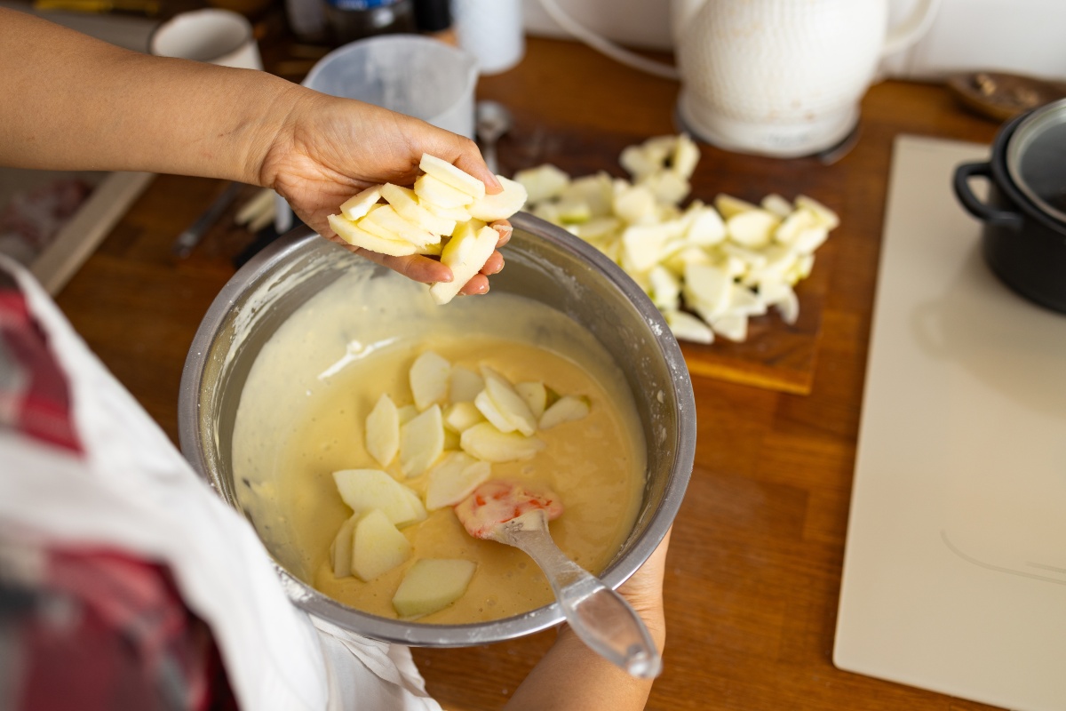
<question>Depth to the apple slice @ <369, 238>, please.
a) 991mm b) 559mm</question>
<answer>b) 559mm</answer>
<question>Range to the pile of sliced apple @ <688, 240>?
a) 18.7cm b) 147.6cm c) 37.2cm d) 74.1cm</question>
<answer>d) 74.1cm</answer>
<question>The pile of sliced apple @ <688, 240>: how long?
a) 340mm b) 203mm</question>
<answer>b) 203mm</answer>
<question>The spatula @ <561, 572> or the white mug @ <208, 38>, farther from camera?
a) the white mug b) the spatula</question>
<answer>a) the white mug</answer>
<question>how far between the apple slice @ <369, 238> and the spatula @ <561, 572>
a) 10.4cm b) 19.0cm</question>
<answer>b) 19.0cm</answer>
